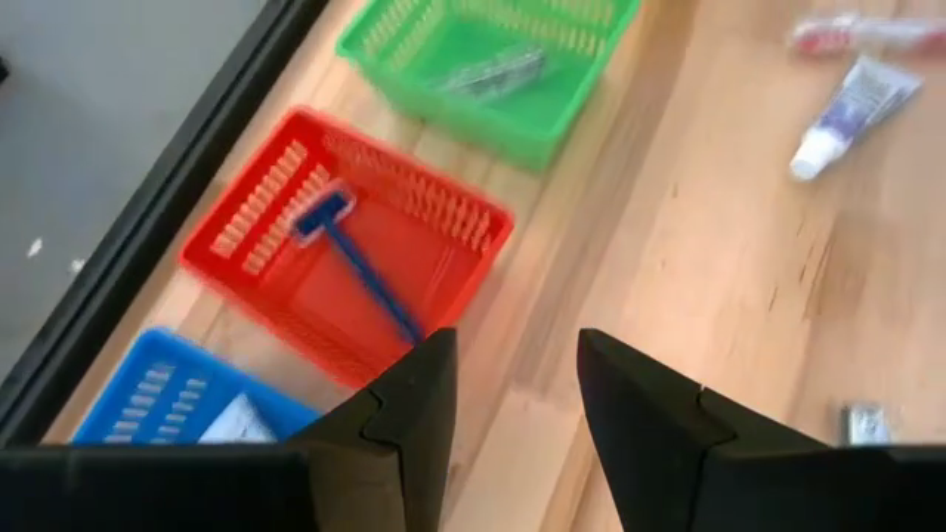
1. Is the right half of the image free of the small white toothpaste tube at 878,87?
(A) no (B) yes
(A)
2. If a rail moved the gripper sideways until it reached the small white toothpaste tube at 878,87, would it carry the gripper left or right in the camera image?
(A) right (B) left
(A)
